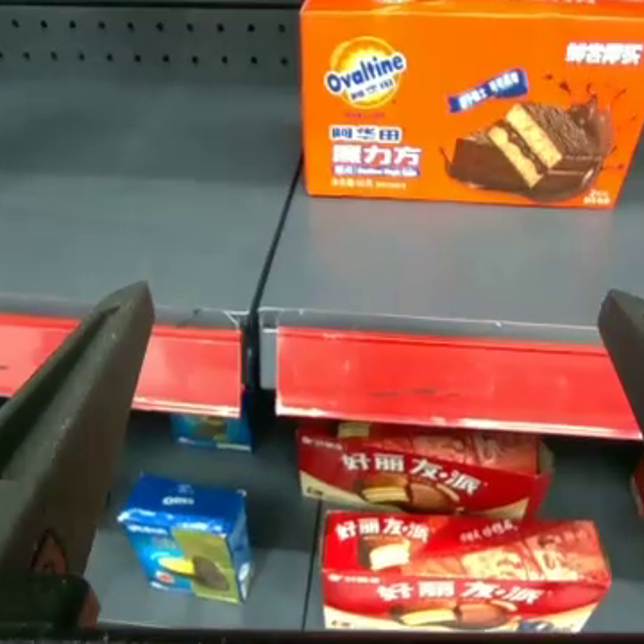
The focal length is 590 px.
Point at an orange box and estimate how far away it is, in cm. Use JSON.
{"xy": [478, 99], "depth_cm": 28.2}
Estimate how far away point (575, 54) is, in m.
0.265
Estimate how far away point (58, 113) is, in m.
0.426
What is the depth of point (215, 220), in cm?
31.5
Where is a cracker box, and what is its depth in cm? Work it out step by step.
Pixel: (423, 571)
Edge pixels: (322, 569), (609, 576)
Apparent size = sqrt((609 - 322)**2 + (576 - 569)**2) = 287 px
Actual size ~ 22.4 cm
Depth = focal length * actual size / apparent size = 590 * 22.4 / 287 = 46.0 cm
